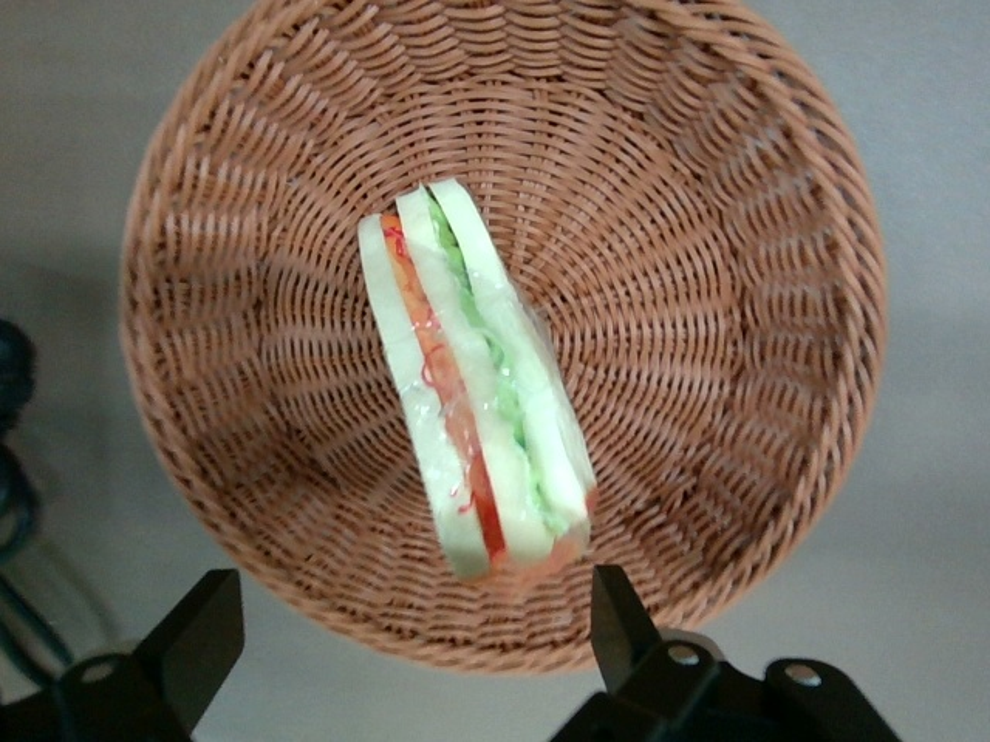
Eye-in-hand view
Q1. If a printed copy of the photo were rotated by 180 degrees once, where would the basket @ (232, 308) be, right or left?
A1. right

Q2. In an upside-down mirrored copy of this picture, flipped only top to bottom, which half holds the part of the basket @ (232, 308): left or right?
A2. left

